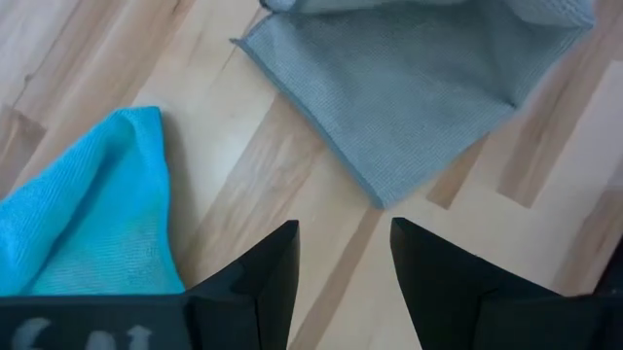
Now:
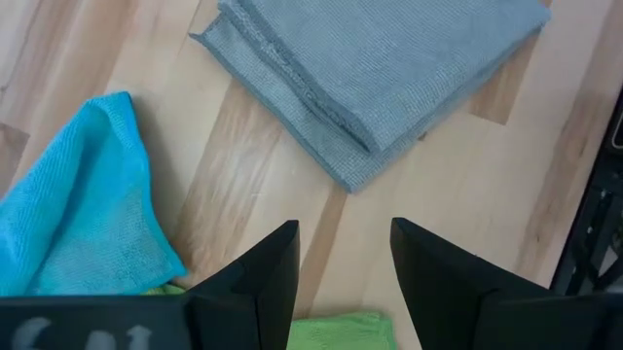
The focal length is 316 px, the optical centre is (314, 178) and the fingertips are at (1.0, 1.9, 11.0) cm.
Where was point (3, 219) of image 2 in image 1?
[6, 220]
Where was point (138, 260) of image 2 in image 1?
[143, 286]
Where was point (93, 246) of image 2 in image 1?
[99, 262]
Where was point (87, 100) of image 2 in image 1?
[115, 110]
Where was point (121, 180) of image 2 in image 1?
[137, 196]
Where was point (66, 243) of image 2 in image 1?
[69, 254]
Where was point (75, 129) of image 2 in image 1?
[98, 139]
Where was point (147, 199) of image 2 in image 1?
[163, 220]
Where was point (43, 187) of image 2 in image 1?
[55, 194]
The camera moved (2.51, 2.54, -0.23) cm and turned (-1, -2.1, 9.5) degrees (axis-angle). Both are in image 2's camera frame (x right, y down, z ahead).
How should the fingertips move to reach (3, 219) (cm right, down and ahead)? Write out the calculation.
Match in image 1: (6, 220)
Lens distortion: small
Corrected for the turn = (6, 220) rotated by (1, 2.1, -9.5) degrees = (39, 261)
Disparity in y = 261 - 219 = 42 px
Pixels from centre = 261 - 178 = 83 px
Depth = (focal length × move down - pixels from centre × move ahead) / disparity = (316 × 2.54 - 83 × (-0.23)) / 42 = (802.64 - (-19.09)) / 42 = 821.73 / 42 = 19.6 cm
Right of the camera ≈ -19.5 cm
Down from the camera ≈ 2.6 cm
From the fingertips = (right, down, depth) - fingertips = (-19.5, 2.6, 19.6) - (1.0, 1.9, 11.0) = (-20.5, 0.7, 8.6) cm
Is that point where the fingertips would close? no
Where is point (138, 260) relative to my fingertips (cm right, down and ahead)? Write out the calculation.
Match in image 1: (143, 286)
Lens distortion: small
Corrected for the turn = (143, 286) rotated by (1, 2.1, -9.5) degrees = (178, 303)
Disparity in y = 303 - 260 = 43 px
Pixels from centre = 303 - 178 = 125 px
Depth = (focal length × move down - pixels from centre × move ahead) / disparity = (316 × 2.54 - 125 × (-0.23)) / 43 = (802.64 - (-28.75)) / 43 = 831.39 / 43 = 19.3 cm
Right of the camera = (x - centre x) × depth / focal length = (138 - 314) × 19.3 / 316 = -10.7 cm
Down from the camera = (y - centre y) × depth / focal length = (260 - 178) × 19.3 / 316 = 5.0 cm
From the fingertips = (right, down, depth) - fingertips = (-10.7, 5.0, 19.3) - (1.0, 1.9, 11.0) = (-11.7, 3.1, 8.3) cm
Is that point where the fingertips would close? no
